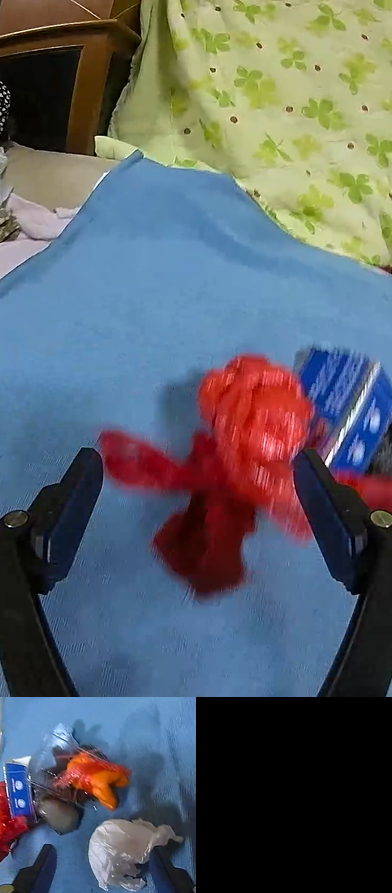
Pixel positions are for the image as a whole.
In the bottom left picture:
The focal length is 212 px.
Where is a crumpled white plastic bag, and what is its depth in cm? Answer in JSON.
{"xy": [121, 853], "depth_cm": 14.2}
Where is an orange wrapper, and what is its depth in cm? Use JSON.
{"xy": [97, 776], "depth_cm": 18.4}
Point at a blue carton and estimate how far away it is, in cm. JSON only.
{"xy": [17, 790], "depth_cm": 25.2}
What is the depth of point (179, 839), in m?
0.15
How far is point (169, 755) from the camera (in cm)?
18.7
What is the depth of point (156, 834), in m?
0.14
